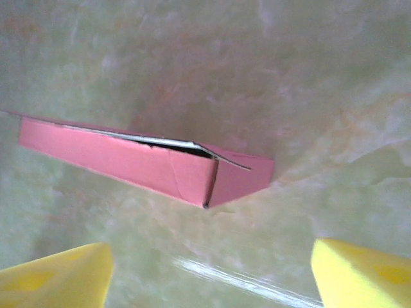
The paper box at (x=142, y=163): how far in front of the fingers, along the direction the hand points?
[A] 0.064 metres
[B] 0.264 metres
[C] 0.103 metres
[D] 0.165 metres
A
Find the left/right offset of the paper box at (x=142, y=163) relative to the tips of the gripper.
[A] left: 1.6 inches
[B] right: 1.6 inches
A
